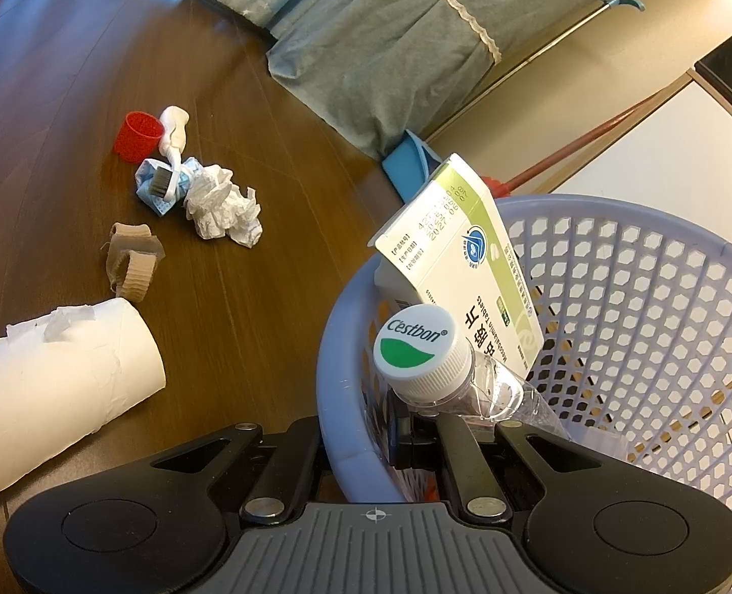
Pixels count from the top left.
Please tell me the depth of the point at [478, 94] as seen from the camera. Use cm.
73.1 centimetres

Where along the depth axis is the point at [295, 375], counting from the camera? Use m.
0.236 metres

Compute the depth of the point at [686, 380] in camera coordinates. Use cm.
18.1 centimetres

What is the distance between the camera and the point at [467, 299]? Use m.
0.158 metres

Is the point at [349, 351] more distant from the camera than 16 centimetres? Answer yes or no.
no

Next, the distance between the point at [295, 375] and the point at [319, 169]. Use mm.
345 millimetres

